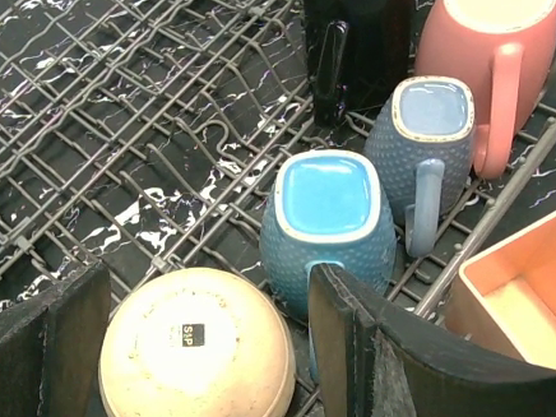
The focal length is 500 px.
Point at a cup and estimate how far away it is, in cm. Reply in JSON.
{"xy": [492, 24], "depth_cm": 26.6}
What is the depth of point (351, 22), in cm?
31.9
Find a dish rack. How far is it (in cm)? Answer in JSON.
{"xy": [103, 105], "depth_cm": 45.9}
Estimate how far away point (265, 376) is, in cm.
23.0
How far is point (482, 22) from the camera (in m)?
0.268
